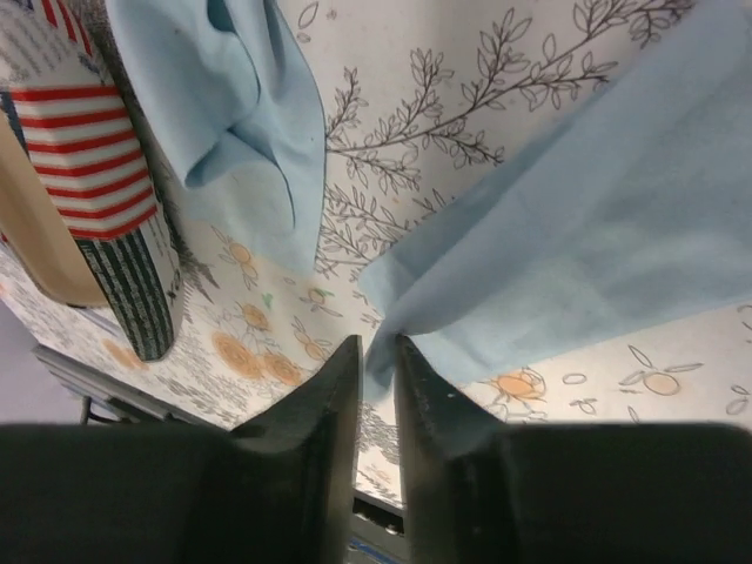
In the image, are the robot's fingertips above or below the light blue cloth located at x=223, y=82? Below.
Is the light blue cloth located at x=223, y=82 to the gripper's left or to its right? Left.
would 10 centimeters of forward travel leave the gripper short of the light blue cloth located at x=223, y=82 No.
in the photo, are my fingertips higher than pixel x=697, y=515 Yes.
